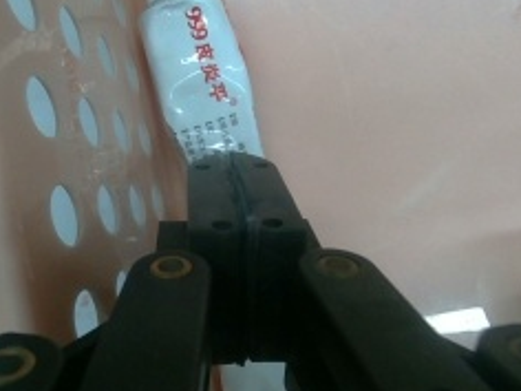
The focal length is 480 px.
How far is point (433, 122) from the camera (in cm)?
12.4
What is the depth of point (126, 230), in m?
0.091
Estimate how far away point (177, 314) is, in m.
0.062
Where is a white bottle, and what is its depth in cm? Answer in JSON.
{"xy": [190, 45], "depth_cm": 11.5}
